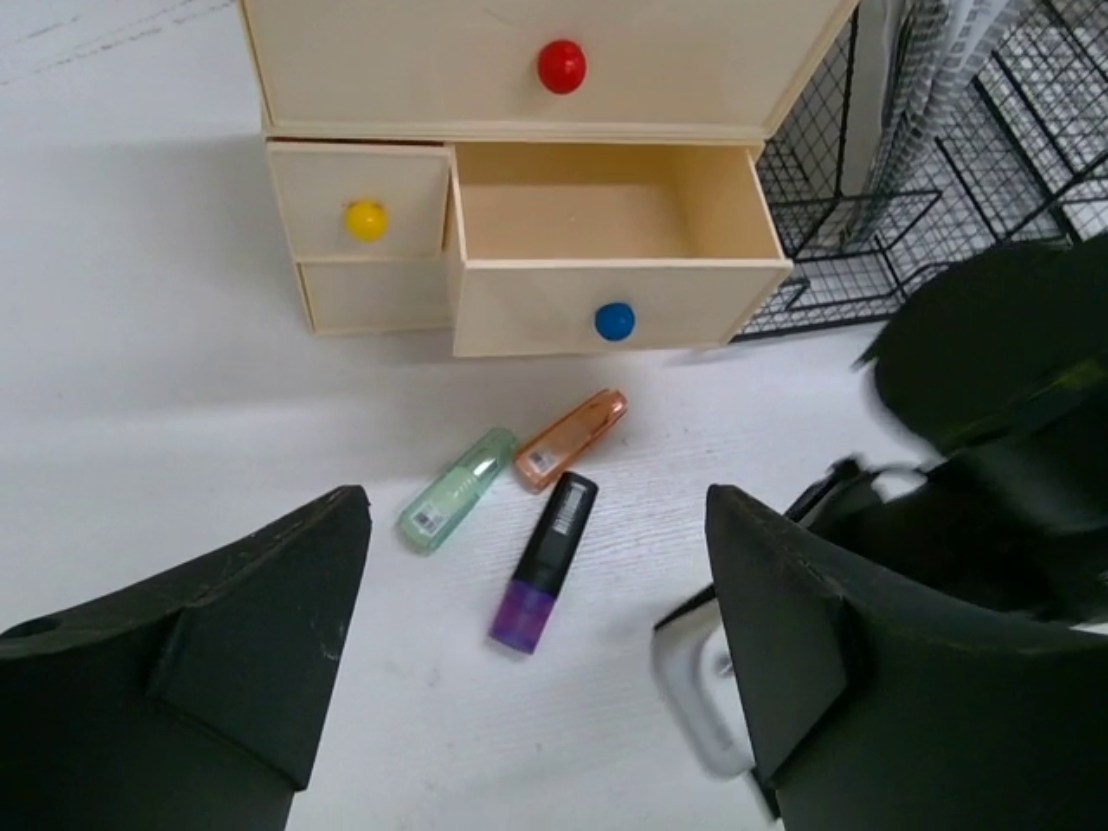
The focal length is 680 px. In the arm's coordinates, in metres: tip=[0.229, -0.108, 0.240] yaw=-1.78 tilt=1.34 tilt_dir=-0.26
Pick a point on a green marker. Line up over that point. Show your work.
Green marker: at (437, 511)
Where the gripper would land: (462, 643)
Offset right in the image ~ -0.018 m
Offset up in the image ~ 0.068 m
Image right, in the arm's axes = (cos(yaw), sin(yaw)) = (cos(-1.78), sin(-1.78)) = (-0.208, -0.978)
Image up, in the arm's axes = (-sin(yaw), cos(yaw)) = (0.978, -0.208)
Move = offset right * image right + offset up * image up = -0.018 * (-0.208, -0.978) + 0.068 * (0.978, -0.208) = (0.070, 0.003) m
Target = tip + move = (0.229, -0.108) + (0.070, 0.003) = (0.299, -0.105) m
Distance to move = sqrt(0.070**2 + 0.003**2) = 0.070 m
Lined up before moving (within 0.02 m)? 0.070 >= 0.02, so no
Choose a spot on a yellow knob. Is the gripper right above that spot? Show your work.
Yellow knob: at (367, 217)
Where the gripper would land: (462, 643)
Offset right in the image ~ -0.060 m
Offset up in the image ~ 0.168 m
Image right, in the arm's axes = (cos(yaw), sin(yaw)) = (cos(-1.78), sin(-1.78)) = (-0.208, -0.978)
Image up, in the arm's axes = (-sin(yaw), cos(yaw)) = (0.978, -0.208)
Move = offset right * image right + offset up * image up = -0.060 * (-0.208, -0.978) + 0.168 * (0.978, -0.208) = (0.177, 0.024) m
Target = tip + move = (0.229, -0.108) + (0.177, 0.024) = (0.406, -0.084) m
Distance to move = sqrt(0.177**2 + 0.024**2) = 0.179 m
Lined up (within 0.02 m)? 0.179 >= 0.02, so no
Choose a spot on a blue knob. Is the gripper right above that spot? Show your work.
Blue knob: at (613, 321)
Where the gripper would land: (462, 643)
Offset right in the image ~ 0.055 m
Offset up in the image ~ 0.127 m
Image right, in the arm's axes = (cos(yaw), sin(yaw)) = (cos(-1.78), sin(-1.78)) = (-0.208, -0.978)
Image up, in the arm's axes = (-sin(yaw), cos(yaw)) = (0.978, -0.208)
Move = offset right * image right + offset up * image up = 0.055 * (-0.208, -0.978) + 0.127 * (0.978, -0.208) = (0.113, -0.080) m
Target = tip + move = (0.229, -0.108) + (0.113, -0.080) = (0.342, -0.188) m
Distance to move = sqrt(0.113**2 + (-0.080)**2) = 0.138 m
Lined up (within 0.02 m)? 0.138 >= 0.02, so no
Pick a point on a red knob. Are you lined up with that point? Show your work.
Red knob: at (563, 64)
Where the gripper would land: (462, 643)
Offset right in the image ~ 0.015 m
Offset up in the image ~ 0.184 m
Image right, in the arm's axes = (cos(yaw), sin(yaw)) = (cos(-1.78), sin(-1.78)) = (-0.208, -0.978)
Image up, in the arm's axes = (-sin(yaw), cos(yaw)) = (0.978, -0.208)
Move = offset right * image right + offset up * image up = 0.015 * (-0.208, -0.978) + 0.184 * (0.978, -0.208) = (0.177, -0.053) m
Target = tip + move = (0.229, -0.108) + (0.177, -0.053) = (0.406, -0.161) m
Distance to move = sqrt(0.177**2 + (-0.053)**2) = 0.185 m
Lined up (within 0.02 m)? 0.185 >= 0.02, so no
